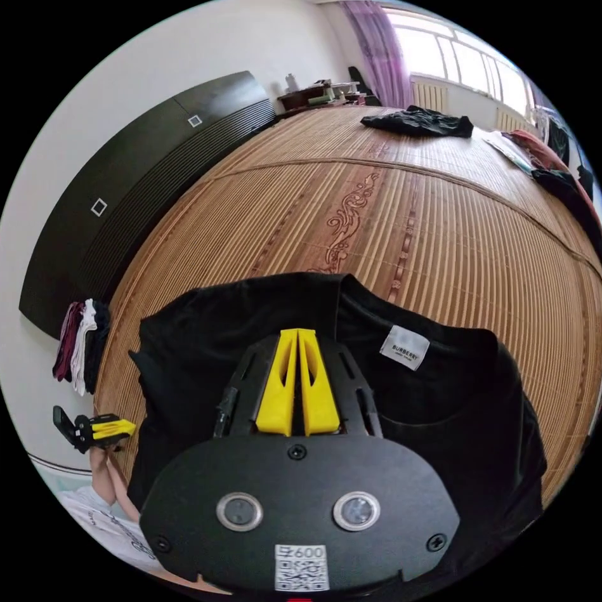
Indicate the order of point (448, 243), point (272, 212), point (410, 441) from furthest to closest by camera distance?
point (272, 212) > point (448, 243) > point (410, 441)

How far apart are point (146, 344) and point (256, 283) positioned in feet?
1.193

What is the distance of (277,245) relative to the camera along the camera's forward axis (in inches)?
12.81

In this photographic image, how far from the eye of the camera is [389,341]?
7.59 inches

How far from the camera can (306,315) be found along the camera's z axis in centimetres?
24.0

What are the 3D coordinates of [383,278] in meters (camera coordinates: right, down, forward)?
(0.116, -0.033, 0.236)

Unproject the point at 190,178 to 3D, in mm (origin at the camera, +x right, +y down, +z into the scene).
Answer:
(-758, -859, 935)

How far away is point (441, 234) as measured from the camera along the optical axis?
9.07 inches

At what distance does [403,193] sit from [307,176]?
0.239m

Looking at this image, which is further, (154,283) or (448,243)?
(154,283)

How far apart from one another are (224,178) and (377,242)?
2.235 feet

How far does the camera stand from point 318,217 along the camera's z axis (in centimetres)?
32.2

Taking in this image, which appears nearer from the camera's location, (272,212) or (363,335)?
(363,335)

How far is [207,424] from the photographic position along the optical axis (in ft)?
0.733

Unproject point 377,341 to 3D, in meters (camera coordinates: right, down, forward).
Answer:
(0.092, 0.048, 0.201)

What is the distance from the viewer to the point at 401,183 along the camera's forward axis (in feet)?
0.978

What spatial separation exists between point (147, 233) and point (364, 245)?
1.291 metres

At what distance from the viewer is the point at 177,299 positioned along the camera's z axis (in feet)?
1.152

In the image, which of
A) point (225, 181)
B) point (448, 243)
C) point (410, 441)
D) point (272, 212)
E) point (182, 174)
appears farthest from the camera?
point (182, 174)

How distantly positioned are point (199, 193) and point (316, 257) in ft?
2.320

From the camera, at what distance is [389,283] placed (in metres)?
0.230

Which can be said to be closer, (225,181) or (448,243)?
(448,243)

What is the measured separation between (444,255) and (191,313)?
0.460m
